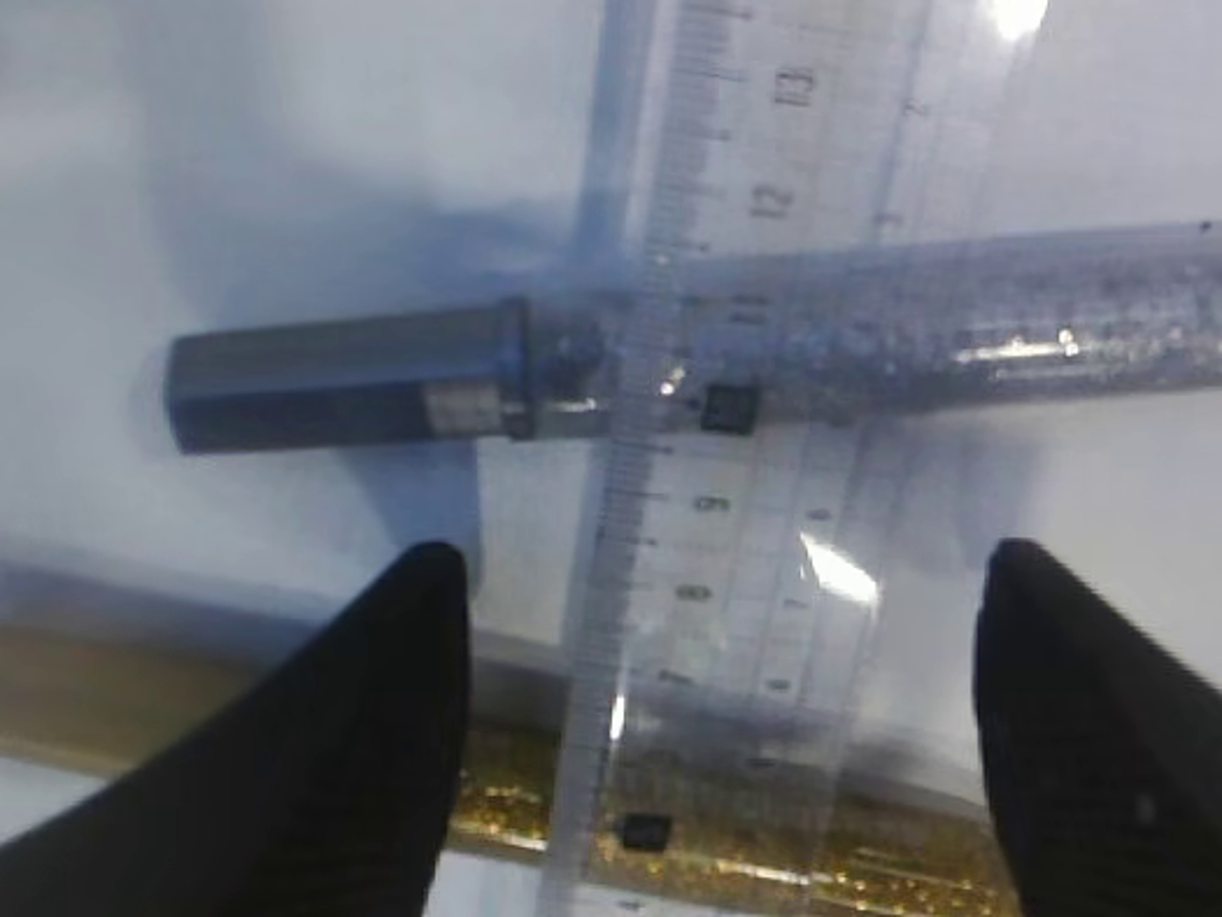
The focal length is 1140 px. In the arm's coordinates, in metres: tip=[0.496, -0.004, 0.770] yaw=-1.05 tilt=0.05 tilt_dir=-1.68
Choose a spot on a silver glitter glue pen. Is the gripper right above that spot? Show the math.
Silver glitter glue pen: at (957, 343)
Where the gripper would land: (721, 599)
Offset right in the image ≈ 0.022 m
Offset up in the image ≈ 0.032 m
Image right, in the arm's axes = (cos(yaw), sin(yaw)) = (cos(-1.05), sin(-1.05)) = (0.498, -0.867)
Image up, in the arm's axes = (-sin(yaw), cos(yaw)) = (0.867, 0.498)
Move = offset right * image right + offset up * image up = 0.022 * (0.498, -0.867) + 0.032 * (0.867, 0.498) = (0.039, -0.003) m
Goal = tip + move = (0.496, -0.004) + (0.039, -0.003) = (0.535, -0.007) m
Length of the move = sqrt(0.039^2 + (-0.003)^2) = 0.039 m
Lined up (within 0.02 m)? 0.039 >= 0.02, so no
